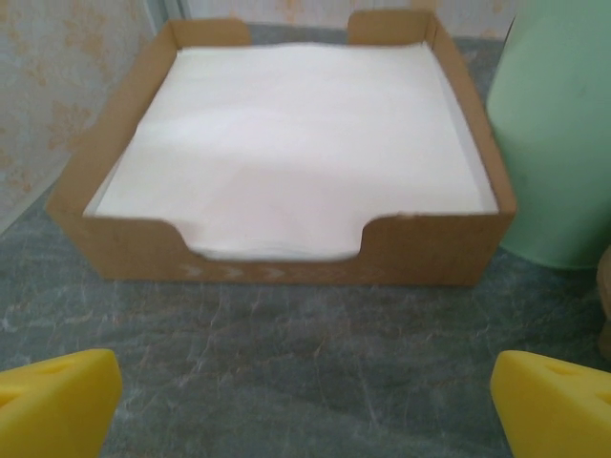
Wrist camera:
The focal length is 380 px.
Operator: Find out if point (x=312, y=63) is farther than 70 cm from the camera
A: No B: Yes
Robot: A
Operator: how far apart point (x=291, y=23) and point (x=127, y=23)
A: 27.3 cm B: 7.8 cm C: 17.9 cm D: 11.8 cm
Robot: C
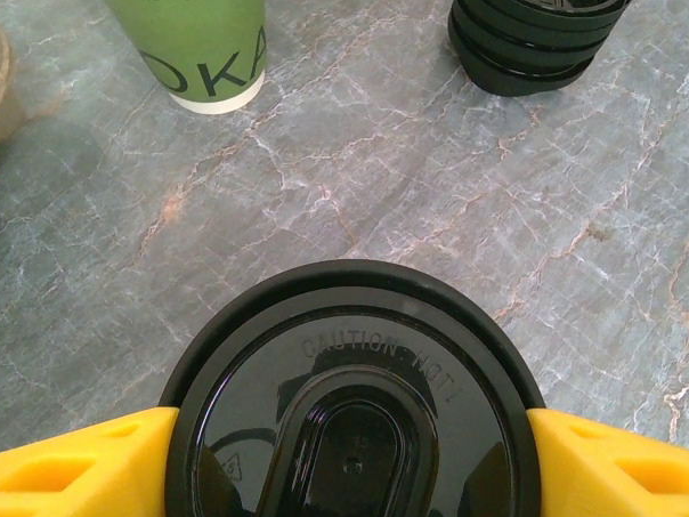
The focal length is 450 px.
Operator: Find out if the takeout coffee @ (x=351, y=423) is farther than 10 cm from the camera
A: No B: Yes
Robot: A
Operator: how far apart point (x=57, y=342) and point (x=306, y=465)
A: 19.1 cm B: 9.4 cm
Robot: A
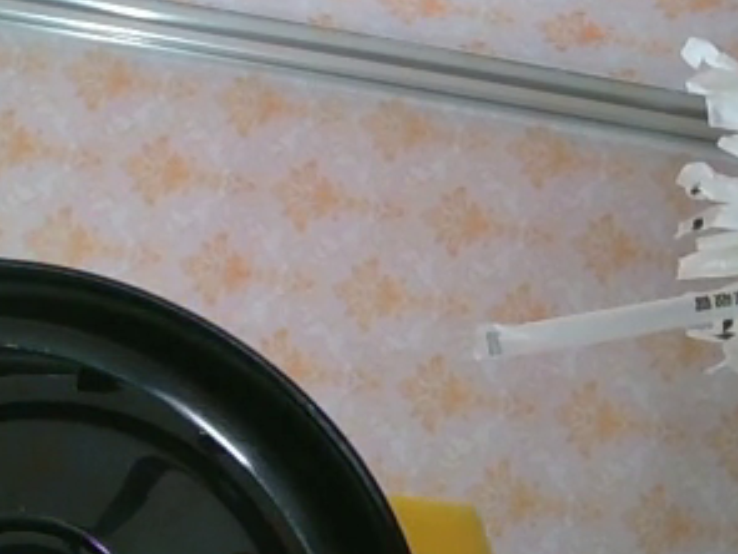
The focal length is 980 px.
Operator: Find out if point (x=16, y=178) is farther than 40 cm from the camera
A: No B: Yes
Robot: B
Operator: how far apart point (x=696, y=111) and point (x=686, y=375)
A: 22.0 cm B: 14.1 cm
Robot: A
